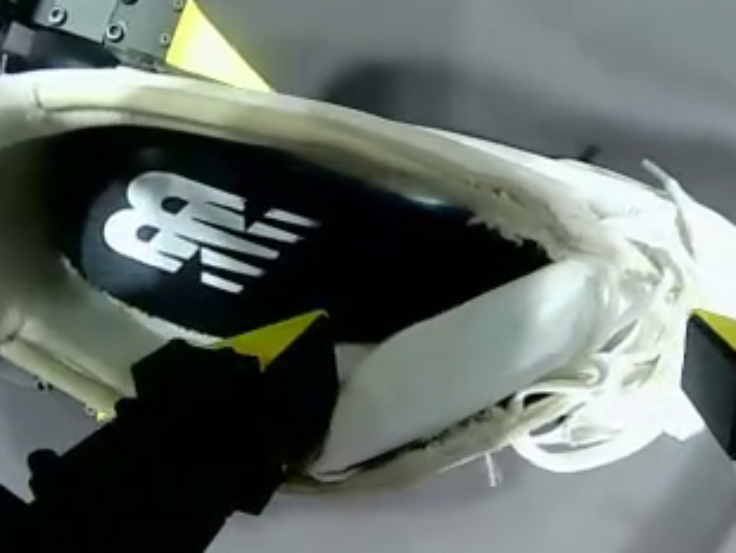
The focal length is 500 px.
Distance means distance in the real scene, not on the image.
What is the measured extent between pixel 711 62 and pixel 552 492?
9.18 inches

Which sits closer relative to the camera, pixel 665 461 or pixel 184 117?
pixel 184 117

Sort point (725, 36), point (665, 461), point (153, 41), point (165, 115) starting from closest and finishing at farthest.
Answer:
1. point (165, 115)
2. point (153, 41)
3. point (725, 36)
4. point (665, 461)

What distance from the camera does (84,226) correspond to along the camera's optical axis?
0.131m

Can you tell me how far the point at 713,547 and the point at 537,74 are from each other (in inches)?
13.67

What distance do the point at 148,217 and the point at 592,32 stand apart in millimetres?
186

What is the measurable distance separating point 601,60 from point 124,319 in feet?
0.675

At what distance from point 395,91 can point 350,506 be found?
17.6cm

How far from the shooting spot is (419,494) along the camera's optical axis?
0.701 ft

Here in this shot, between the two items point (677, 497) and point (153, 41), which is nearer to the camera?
point (153, 41)

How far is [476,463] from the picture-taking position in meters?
0.214

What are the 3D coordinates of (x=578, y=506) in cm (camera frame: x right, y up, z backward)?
(9.7, -12.8, -23.0)

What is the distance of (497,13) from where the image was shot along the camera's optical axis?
0.173 metres

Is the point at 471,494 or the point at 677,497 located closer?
the point at 471,494

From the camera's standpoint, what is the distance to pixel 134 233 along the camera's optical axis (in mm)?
134

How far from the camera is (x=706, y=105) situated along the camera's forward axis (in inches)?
7.61

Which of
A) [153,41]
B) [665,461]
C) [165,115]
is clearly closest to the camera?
[165,115]

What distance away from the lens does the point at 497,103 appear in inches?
7.13

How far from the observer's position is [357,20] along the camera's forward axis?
168 mm

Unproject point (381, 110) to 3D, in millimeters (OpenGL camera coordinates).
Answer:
(4, 60, -177)

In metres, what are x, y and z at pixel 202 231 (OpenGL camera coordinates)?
(-0.047, 0.010, -0.137)

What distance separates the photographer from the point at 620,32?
7.10 inches
